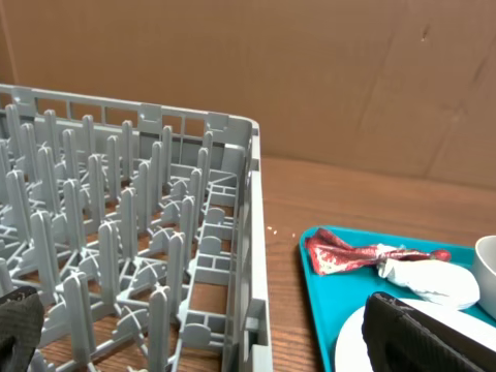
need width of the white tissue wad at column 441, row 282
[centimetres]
3.9 centimetres.
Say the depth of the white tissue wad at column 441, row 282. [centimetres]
31.6 centimetres.
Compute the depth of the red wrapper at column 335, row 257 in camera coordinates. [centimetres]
35.6 centimetres.
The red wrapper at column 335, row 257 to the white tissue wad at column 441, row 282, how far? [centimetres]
9.7 centimetres.
